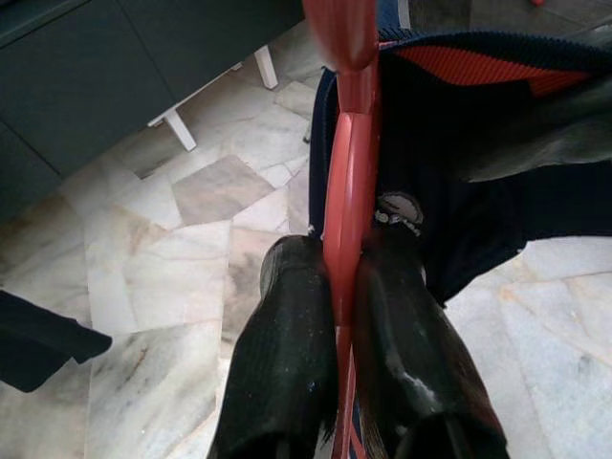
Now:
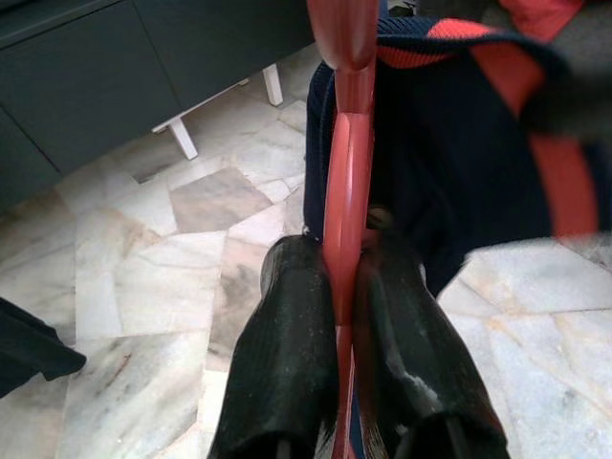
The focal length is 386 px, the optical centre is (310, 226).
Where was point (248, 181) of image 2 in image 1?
[248, 168]
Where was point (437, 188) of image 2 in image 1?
moved
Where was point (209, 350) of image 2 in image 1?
[223, 339]
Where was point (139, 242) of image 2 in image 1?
[146, 238]
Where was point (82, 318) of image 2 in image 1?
[97, 317]
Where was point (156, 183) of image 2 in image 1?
[157, 177]
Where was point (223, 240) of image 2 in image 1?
[228, 229]
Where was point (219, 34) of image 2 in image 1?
[206, 20]
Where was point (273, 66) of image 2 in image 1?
[265, 48]
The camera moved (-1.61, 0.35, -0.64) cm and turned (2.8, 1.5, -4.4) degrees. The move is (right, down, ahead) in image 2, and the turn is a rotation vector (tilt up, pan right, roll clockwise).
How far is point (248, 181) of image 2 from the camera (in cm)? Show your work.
Match in image 1: (248, 168)
Lens distortion: small
Corrected for the turn = (248, 168) rotated by (-2.8, -1.5, 4.4) degrees = (242, 182)
Disparity in x = 242 - 248 = -6 px, too small to triangulate
Depth by eye ~ 122.0 cm
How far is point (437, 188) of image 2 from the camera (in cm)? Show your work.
Match in image 1: it moved, so can't triangulate
Depth by eye ~ 12.3 cm
